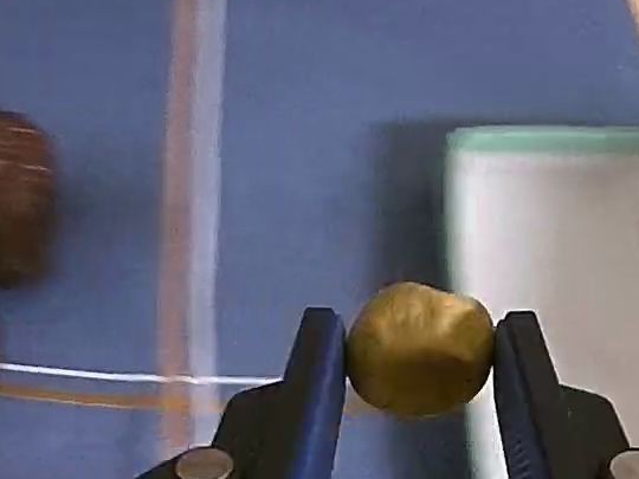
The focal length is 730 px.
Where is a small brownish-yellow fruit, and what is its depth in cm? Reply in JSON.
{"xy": [419, 348], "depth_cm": 11.7}
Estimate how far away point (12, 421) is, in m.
0.190
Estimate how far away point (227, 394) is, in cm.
21.4
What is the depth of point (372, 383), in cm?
11.8
